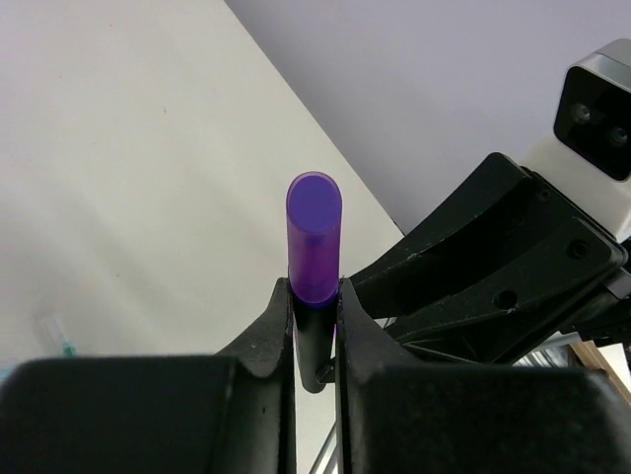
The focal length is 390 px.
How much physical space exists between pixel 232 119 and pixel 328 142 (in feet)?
0.681

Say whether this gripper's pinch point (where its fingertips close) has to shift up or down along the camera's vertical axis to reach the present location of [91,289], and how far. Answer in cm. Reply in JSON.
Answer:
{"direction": "down", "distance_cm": 2.6}

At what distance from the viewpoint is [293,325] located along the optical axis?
10.2 centimetres

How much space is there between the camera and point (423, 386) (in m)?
0.034

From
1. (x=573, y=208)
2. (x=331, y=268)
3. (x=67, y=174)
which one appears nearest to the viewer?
(x=331, y=268)

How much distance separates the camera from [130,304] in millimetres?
355

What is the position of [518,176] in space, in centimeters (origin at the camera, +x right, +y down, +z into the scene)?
(8.7, -2.8, 17.0)

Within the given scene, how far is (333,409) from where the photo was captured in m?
0.457

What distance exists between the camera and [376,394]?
4.3 cm

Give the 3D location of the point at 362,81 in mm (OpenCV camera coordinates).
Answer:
(76, -290, 712)

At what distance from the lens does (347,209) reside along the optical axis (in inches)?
25.81

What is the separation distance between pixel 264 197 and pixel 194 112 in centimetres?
14.7

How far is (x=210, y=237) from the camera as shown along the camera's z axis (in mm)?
447

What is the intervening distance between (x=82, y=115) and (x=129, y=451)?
467 millimetres

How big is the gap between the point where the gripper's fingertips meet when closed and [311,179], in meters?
0.052

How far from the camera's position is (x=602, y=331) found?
0.255 meters

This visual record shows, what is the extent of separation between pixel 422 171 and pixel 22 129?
61.0 centimetres

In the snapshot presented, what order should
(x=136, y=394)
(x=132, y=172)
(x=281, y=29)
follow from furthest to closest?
(x=281, y=29)
(x=132, y=172)
(x=136, y=394)

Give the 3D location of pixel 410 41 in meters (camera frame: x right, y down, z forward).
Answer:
(0.150, -0.330, 0.646)

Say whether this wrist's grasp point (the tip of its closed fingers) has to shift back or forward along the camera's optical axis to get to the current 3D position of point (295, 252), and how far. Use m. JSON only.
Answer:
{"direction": "back", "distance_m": 0.034}

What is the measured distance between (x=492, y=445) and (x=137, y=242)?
1.332 ft

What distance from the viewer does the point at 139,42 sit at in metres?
0.505

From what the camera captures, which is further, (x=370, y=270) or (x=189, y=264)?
(x=189, y=264)

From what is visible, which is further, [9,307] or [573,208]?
[9,307]

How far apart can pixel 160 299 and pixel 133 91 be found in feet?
0.861

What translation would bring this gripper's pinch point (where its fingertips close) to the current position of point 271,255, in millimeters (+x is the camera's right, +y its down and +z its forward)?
(-62, 2, 348)

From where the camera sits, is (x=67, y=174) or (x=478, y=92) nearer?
(x=67, y=174)
